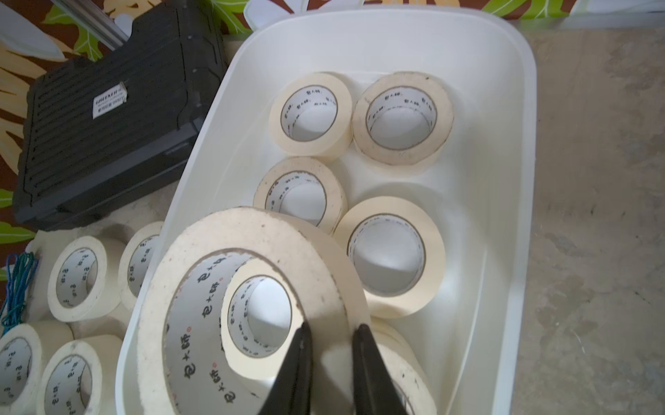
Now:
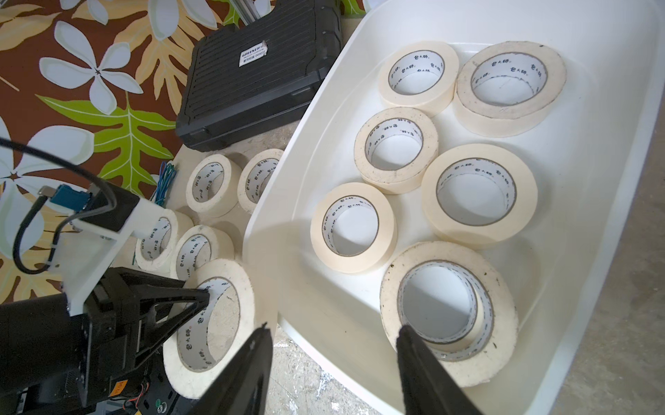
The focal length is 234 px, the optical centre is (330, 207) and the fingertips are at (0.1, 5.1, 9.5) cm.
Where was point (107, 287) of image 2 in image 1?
out of view
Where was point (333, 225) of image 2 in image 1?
[246, 306]
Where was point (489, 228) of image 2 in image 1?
[406, 297]
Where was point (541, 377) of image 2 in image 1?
out of view
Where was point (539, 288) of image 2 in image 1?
[458, 369]
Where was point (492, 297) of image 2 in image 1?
[414, 404]
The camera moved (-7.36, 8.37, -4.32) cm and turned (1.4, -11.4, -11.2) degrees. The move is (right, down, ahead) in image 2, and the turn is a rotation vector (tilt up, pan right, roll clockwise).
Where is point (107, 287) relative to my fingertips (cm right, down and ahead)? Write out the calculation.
Match in image 1: out of view, so can't triangulate
Depth by eye ≈ 19.3 cm
Right of the camera ≈ -18.5 cm
Down from the camera ≈ 6.2 cm
From the fingertips = (right, down, depth) - fingertips = (-18.5, 6.2, 19.3) - (0.1, 5.1, 9.5) = (-18.6, 1.1, 9.8) cm
If I closed now, would that point be between the fingertips? no
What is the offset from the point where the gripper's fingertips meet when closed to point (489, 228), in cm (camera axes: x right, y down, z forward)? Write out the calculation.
Match in image 1: (406, 297)
Lens distortion: small
With the camera's turn undone = (406, 297) rotated by (-1.4, 11.4, 11.2) degrees = (440, 331)
Parallax in y = 331 - 228 = 103 px
Pixels from centre = 331 - 207 = 124 px
Depth = (focal length · move down - pixels from centre · move ahead) / parallax = (234 · 8.37 - 124 · (-4.32)) / 103 = (1958.58 - (-535.68)) / 103 = 2494.26 / 103 = 24.2 cm
Right of the camera = (x - centre x) · depth / focal length = (489 - 330) · 24.2 / 234 = 16.4 cm
Down from the camera = (y - centre y) · depth / focal length = (228 - 207) · 24.2 / 234 = 2.2 cm
From the fingertips = (right, down, depth) - fingertips = (16.4, 2.2, 24.2) - (0.1, 5.1, 9.5) = (16.3, -2.9, 14.7) cm
If I closed now, would that point be between the fingertips? no
